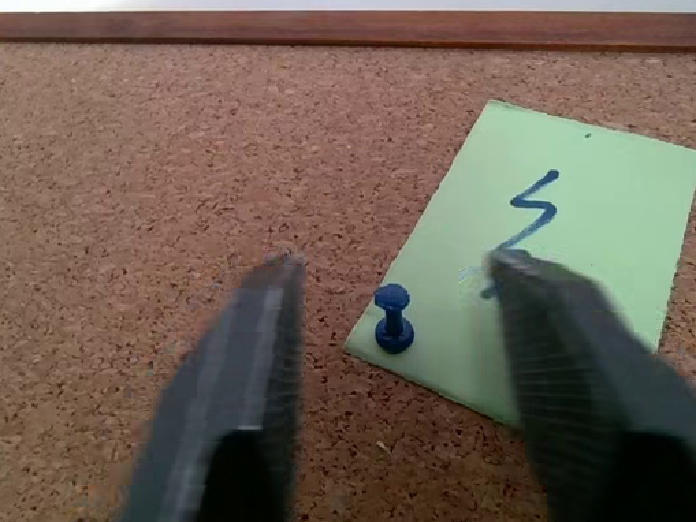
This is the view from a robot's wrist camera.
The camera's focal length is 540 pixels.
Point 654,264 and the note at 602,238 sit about 1.1 centimeters from each other.
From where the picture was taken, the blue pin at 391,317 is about 10.0 centimeters away.
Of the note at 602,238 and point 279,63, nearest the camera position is the note at 602,238.
